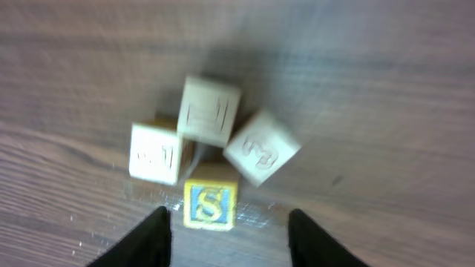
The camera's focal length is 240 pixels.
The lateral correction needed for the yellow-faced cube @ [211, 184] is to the left.
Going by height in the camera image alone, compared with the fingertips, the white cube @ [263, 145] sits higher.
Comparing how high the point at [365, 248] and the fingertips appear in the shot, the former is lower.
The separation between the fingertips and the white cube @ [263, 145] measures 0.047 m.
